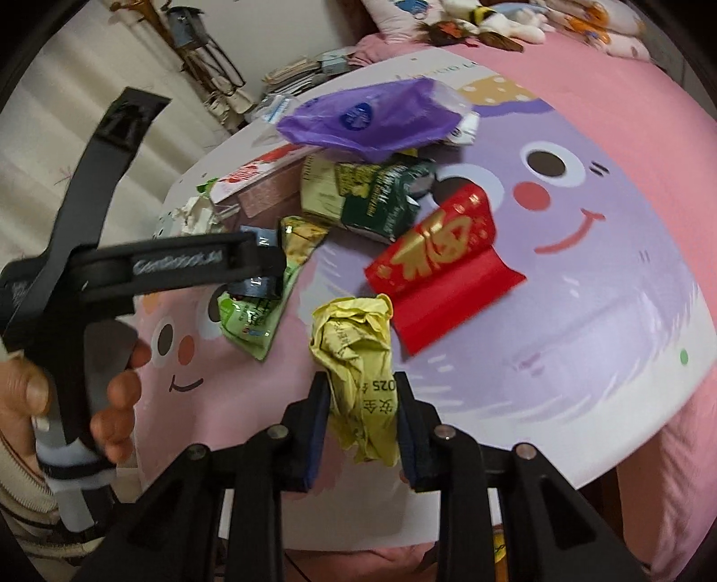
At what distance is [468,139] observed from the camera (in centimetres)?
19.0

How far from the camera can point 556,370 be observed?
135mm

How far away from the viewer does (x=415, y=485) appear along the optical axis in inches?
2.47

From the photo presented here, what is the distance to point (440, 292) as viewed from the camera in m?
0.170

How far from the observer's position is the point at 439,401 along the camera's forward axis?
0.513ft

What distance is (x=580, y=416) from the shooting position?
119mm

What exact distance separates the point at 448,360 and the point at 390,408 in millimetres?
80

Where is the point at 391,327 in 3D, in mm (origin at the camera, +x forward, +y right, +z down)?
(184, 22, 13)

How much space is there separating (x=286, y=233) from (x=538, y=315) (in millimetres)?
202

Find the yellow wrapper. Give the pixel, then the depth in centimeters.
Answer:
(358, 358), 10.5 centimeters

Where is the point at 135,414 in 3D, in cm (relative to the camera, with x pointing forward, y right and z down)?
(26.5, -31.3, 14.8)

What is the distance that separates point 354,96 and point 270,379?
241 mm

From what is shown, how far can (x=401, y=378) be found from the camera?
11.0cm

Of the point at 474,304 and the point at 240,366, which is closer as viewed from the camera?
the point at 474,304

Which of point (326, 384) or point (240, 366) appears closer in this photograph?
point (326, 384)

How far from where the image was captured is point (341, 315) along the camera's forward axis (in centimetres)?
11.5

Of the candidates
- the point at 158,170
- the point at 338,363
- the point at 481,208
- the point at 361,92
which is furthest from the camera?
the point at 158,170

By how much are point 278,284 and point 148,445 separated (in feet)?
0.928
